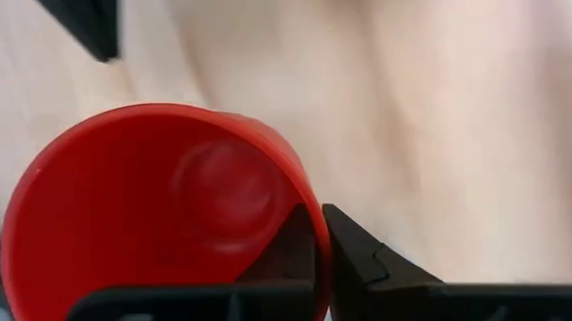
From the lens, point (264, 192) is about sixteen centimetres away.
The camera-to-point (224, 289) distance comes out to four centimetres.
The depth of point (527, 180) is twenty-five centimetres.
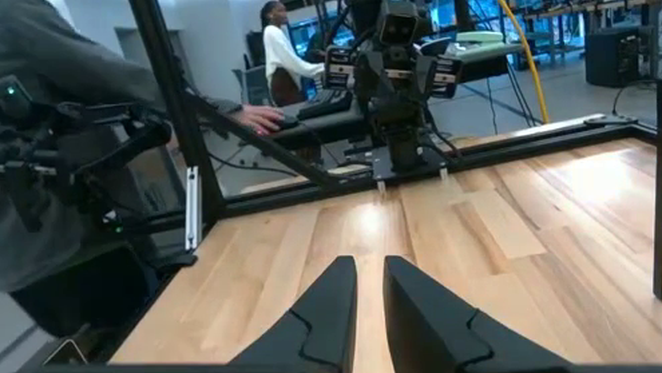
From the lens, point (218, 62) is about five hundred twenty-two centimetres away.
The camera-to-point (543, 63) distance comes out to five hundred thirty-one centimetres.
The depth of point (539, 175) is sixty-five centimetres.
